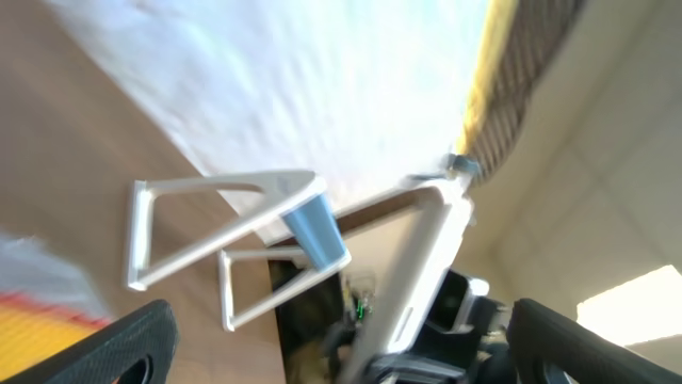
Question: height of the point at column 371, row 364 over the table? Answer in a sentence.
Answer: It's 28.4 centimetres up.

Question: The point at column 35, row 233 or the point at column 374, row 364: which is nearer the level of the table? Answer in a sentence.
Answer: It's the point at column 35, row 233.

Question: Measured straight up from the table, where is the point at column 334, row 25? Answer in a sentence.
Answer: It's 35.7 centimetres up.

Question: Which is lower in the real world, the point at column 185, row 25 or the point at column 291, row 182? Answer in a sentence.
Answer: It's the point at column 185, row 25.

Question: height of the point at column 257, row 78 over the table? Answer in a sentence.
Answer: It's 19.7 centimetres up.

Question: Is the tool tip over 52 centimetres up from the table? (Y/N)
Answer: N

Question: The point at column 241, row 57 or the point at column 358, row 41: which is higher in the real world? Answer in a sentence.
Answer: It's the point at column 358, row 41.

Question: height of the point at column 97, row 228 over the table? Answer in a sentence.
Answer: It's 0.0 centimetres up.

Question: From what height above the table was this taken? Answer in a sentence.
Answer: The camera is at 29.2 centimetres.

